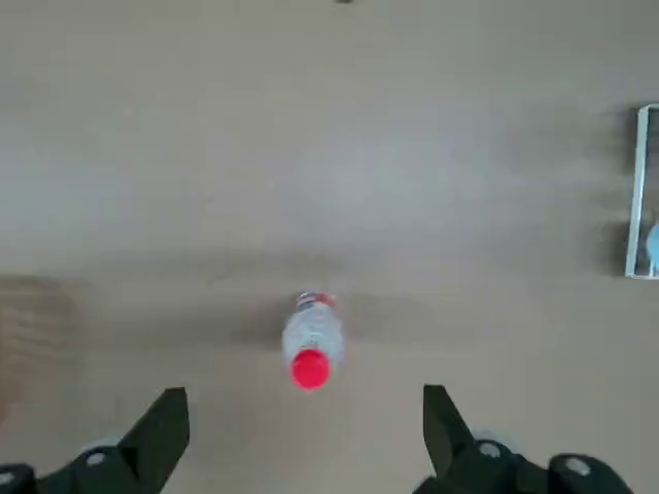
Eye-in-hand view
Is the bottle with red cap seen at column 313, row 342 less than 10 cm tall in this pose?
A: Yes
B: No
B
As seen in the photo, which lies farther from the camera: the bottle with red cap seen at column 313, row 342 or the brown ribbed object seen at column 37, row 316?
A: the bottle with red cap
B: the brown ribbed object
B
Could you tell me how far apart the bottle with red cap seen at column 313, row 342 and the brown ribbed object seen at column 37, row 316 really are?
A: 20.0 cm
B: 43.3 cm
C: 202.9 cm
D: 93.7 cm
B
